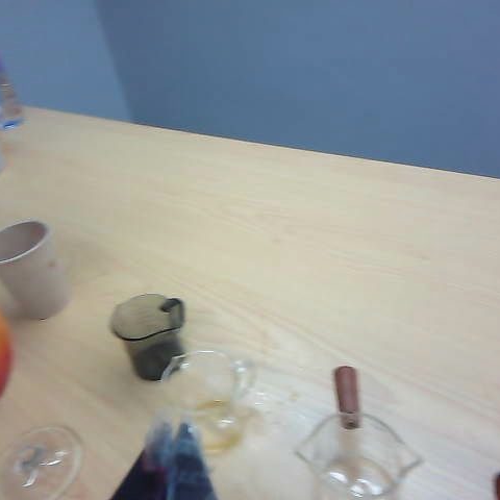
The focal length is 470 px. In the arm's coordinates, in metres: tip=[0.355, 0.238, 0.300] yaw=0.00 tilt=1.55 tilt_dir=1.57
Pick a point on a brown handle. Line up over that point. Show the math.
Brown handle: pixel (347, 393)
Going straight down, the gripper lands: below the image
Error right in the image ≈ 0.069 m
Error up in the image ≈ 0.177 m
Image right, in the arm's axes = (cos(yaw), sin(yaw)) = (cos(0.00), sin(0.00)) = (1.000, 0.000)
Image up, in the arm's axes = (-sin(yaw), cos(yaw)) = (0.000, 1.000)
Move = error right * image right + error up * image up = 0.069 * (1.000, 0.000) + 0.177 * (0.000, 1.000) = (0.069, 0.177) m
Target = tip + move = (0.355, 0.238) + (0.069, 0.177) = (0.424, 0.415) m
Distance to move = sqrt(0.069^2 + 0.177^2) = 0.190 m
Lined up before moving (within 0.02 m)? 0.190 >= 0.02, so no
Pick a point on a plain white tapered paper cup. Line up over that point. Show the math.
Plain white tapered paper cup: pixel (27, 267)
Going straight down, the gripper lands: below the image
Error right in the image ≈ -0.224 m
Error up in the image ≈ 0.340 m
Image right, in the arm's axes = (cos(yaw), sin(yaw)) = (cos(0.00), sin(0.00)) = (1.000, 0.000)
Image up, in the arm's axes = (-sin(yaw), cos(yaw)) = (0.000, 1.000)
Move = error right * image right + error up * image up = -0.224 * (1.000, 0.000) + 0.340 * (0.000, 1.000) = (-0.224, 0.340) m
Target = tip + move = (0.355, 0.238) + (-0.224, 0.340) = (0.131, 0.578) m
Distance to move = sqrt((-0.224)^2 + 0.340^2) = 0.407 m
Lined up before moving (within 0.02 m)? 0.407 >= 0.02, so no
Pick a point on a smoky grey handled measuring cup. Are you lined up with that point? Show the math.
Smoky grey handled measuring cup: pixel (149, 331)
Going straight down, the gripper lands: below the image
Error right in the image ≈ -0.094 m
Error up in the image ≈ 0.269 m
Image right, in the arm's axes = (cos(yaw), sin(yaw)) = (cos(0.00), sin(0.00)) = (1.000, 0.000)
Image up, in the arm's axes = (-sin(yaw), cos(yaw)) = (0.000, 1.000)
Move = error right * image right + error up * image up = -0.094 * (1.000, 0.000) + 0.269 * (0.000, 1.000) = (-0.094, 0.269) m
Target = tip + move = (0.355, 0.238) + (-0.094, 0.269) = (0.261, 0.507) m
Distance to move = sqrt((-0.094)^2 + 0.269^2) = 0.285 m
Lined up (within 0.02 m)? 0.285 >= 0.02, so no
